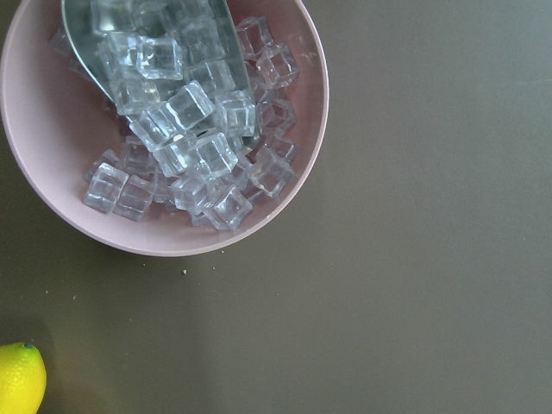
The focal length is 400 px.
<question>Which object lies further away from the lens, the point at [325, 326] or the point at [158, 25]? Reply in plain English.</question>
<answer>Out of the point at [325, 326] and the point at [158, 25], the one further from the camera is the point at [325, 326].</answer>
<question>Is the point at [350, 330] more than 7.2 in from where the picture was taken?</question>
<answer>Yes.</answer>
<question>Tell me the distance from the viewpoint to the point at [69, 343]. Reply in plain English.</question>
<answer>The point at [69, 343] has a depth from the camera of 13.9 in.</answer>
<question>Can you tell if the point at [156, 272] is closer to the camera than the point at [27, 82]?</question>
<answer>No.</answer>
<question>How much distance separates the camera from the point at [241, 201]? Reply in plain English.</question>
<answer>Relative to the camera, the point at [241, 201] sits at a depth of 10.7 in.</answer>
<question>In the actual world, the point at [158, 25] is how far from the point at [325, 326]? Reply in plain English.</question>
<answer>Measured in 3D, the distance from the point at [158, 25] to the point at [325, 326] is 10.8 in.</answer>
